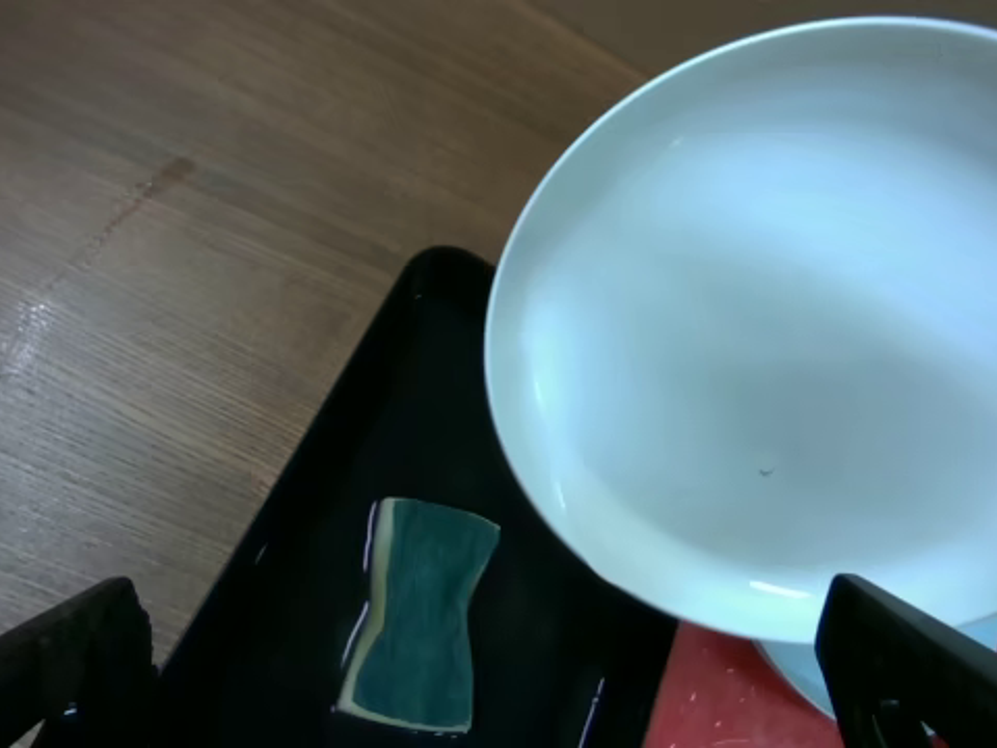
Input: What advance is still needed to bring the fingertips level with the plate located at x=819, y=335?
Output: 10.7 cm.
Input: Determine the left-right offset of the black tray located at x=570, y=643 from the fingertips.
Output: 4.1 cm to the right.
Input: Give the along-axis distance from the fingertip plane to the black tray located at x=570, y=643.
Output: 16.2 cm.
Input: How far are the pincers' tips from the green sponge located at x=408, y=688?
Output: 22.2 cm.
Input: Figure out whether the plate located at x=819, y=335 lies left or right of the hand.
Output: Right.
